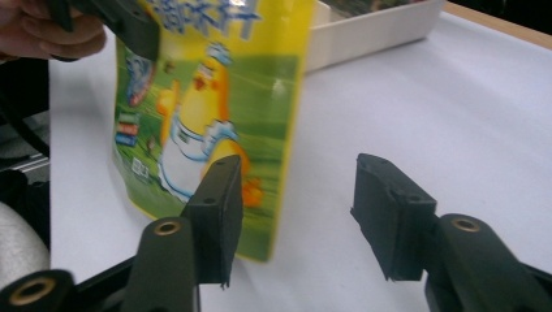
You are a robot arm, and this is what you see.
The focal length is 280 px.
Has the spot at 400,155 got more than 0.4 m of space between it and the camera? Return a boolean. false
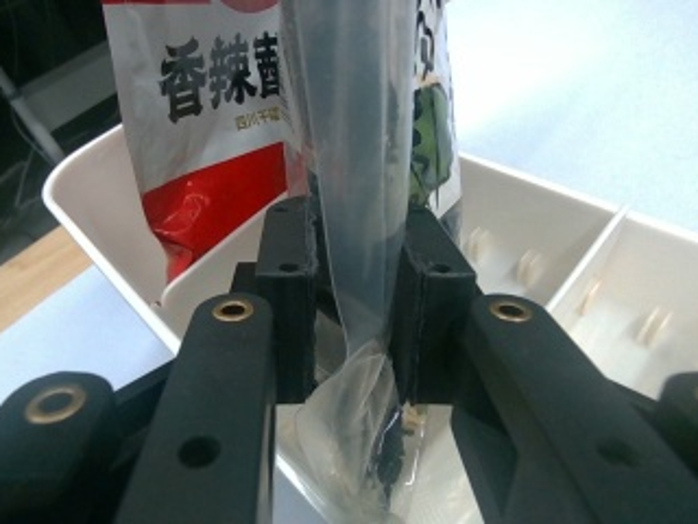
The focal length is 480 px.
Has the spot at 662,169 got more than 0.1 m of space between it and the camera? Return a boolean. true
